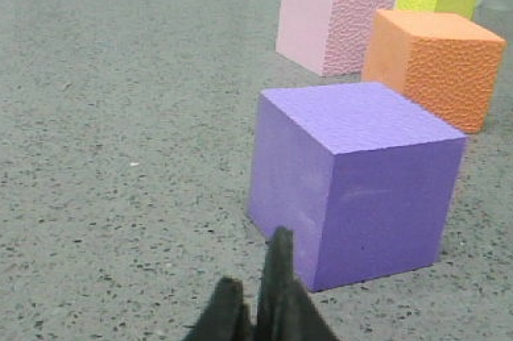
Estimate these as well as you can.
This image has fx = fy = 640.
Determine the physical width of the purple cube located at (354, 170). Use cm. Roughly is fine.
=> Looks like 8 centimetres.
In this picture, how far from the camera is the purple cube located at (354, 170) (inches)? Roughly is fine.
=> 9 inches from the camera.
